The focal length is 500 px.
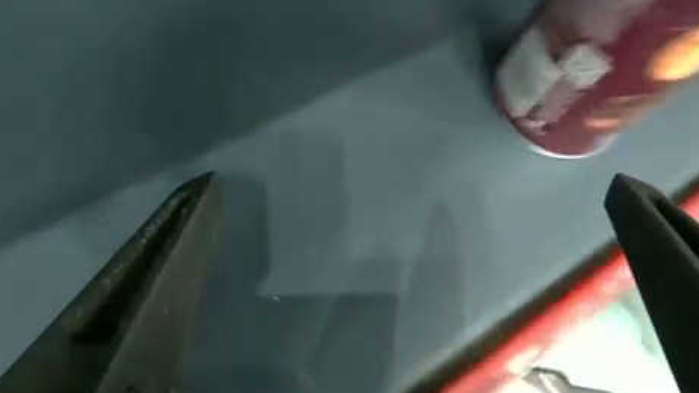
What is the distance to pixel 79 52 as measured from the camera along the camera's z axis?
0.665 feet

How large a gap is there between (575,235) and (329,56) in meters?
0.130

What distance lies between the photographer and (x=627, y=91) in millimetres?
169

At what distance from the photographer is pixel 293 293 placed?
179 millimetres

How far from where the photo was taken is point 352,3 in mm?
228

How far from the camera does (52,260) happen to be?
0.173 m

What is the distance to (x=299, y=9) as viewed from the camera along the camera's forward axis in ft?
0.732

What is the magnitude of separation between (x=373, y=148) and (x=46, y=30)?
0.457 feet

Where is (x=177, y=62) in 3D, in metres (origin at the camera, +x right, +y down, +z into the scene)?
(-0.070, -0.054, 0.207)

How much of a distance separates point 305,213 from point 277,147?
0.030 meters

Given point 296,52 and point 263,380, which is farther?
point 296,52

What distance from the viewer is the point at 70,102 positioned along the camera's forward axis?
0.639ft

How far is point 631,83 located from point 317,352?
5.64 inches

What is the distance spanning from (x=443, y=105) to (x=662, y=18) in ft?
0.299

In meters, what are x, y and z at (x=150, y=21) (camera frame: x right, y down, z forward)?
(-0.083, -0.073, 0.212)

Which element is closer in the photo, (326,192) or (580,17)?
(580,17)

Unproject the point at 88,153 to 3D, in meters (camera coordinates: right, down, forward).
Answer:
(-0.097, -0.016, 0.189)

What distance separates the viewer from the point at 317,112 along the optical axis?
20.6 cm

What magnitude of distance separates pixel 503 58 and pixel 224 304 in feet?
0.542

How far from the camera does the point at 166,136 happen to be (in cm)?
19.4
